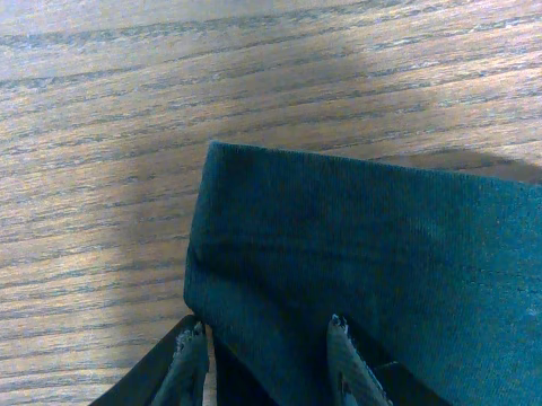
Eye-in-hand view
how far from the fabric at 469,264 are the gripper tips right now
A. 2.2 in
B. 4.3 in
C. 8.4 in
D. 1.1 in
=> A
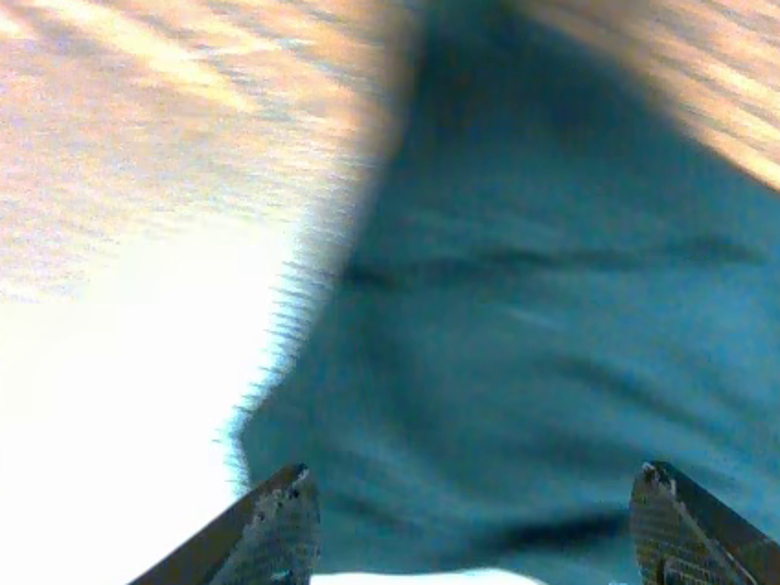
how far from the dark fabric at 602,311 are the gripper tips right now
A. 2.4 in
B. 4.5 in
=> B
